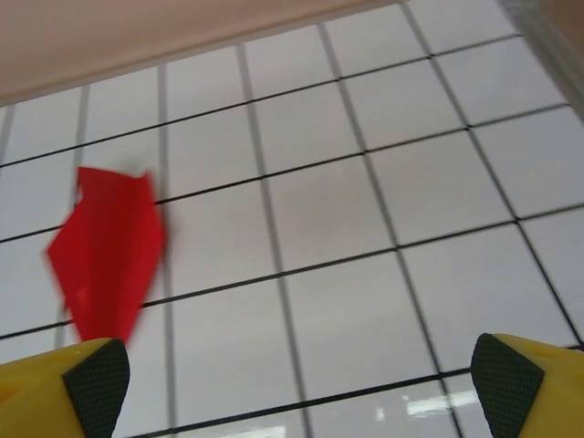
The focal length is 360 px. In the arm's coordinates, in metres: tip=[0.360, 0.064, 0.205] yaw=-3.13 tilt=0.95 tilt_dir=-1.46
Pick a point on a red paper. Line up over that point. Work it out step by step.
Red paper: at (104, 253)
Going straight down, the gripper lands at: (338, 389)
Gap right in the picture: about -0.198 m
Gap up in the picture: about 0.113 m
Picture right, in the arm's axes = (cos(yaw), sin(yaw)) = (cos(-3.13), sin(-3.13)) = (-1.000, -0.012)
Picture up, in the arm's axes = (-sin(yaw), cos(yaw)) = (0.012, -1.000)
Move = gap right * picture right + gap up * picture up = -0.198 * (-1.000, -0.012) + 0.113 * (0.012, -1.000) = (0.199, -0.111) m
Target = tip + move = (0.360, 0.064) + (0.199, -0.111) = (0.559, -0.047) m
Length of the move = sqrt(0.199^2 + (-0.111)^2) = 0.228 m
Already lined up (within 0.02 m)? 0.228 >= 0.02, so no
